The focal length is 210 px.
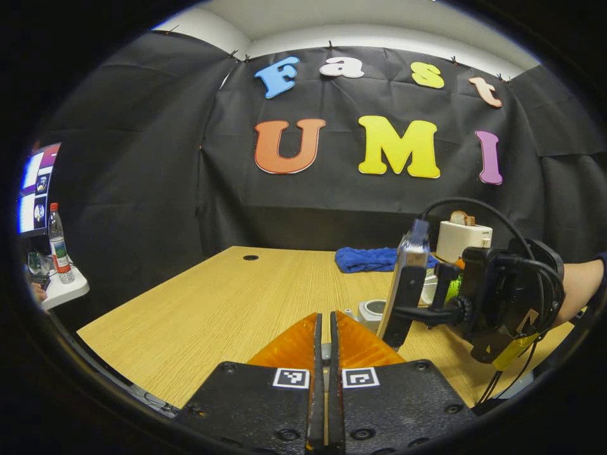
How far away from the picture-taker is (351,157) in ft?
2.421

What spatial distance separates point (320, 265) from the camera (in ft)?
1.995

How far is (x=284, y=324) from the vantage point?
29.0 centimetres

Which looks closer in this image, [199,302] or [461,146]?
[199,302]

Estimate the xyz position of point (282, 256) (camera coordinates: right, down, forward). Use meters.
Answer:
(-0.076, 0.115, 0.704)

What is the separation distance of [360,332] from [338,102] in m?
0.961

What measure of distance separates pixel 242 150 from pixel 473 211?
1.047 m

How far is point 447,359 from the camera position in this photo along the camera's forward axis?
15.8 cm

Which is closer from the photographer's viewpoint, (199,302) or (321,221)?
(199,302)

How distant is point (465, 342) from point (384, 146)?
779mm

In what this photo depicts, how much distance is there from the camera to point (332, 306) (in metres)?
0.355

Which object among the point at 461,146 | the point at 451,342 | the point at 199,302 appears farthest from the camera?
the point at 461,146

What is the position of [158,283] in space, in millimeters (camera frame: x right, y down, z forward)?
(-598, 248, 635)

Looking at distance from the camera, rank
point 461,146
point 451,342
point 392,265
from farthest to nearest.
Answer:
point 461,146
point 392,265
point 451,342

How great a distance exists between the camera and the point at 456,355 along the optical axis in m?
0.159

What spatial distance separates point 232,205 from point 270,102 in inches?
23.14

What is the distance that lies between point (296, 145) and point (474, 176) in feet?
2.556

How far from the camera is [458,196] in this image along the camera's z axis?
24.96 inches

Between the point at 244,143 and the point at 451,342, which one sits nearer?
the point at 451,342

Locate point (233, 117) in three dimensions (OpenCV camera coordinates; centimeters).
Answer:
(-35.3, -60.4, 80.4)

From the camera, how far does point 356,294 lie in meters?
0.405

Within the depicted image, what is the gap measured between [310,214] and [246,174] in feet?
1.120

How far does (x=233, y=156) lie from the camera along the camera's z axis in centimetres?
80.9
